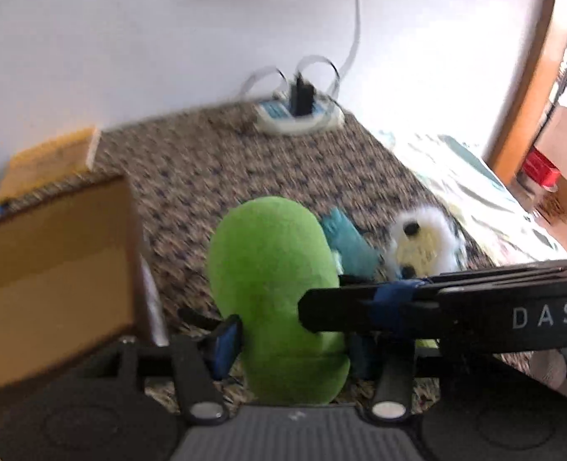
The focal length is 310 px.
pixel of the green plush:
(273,276)
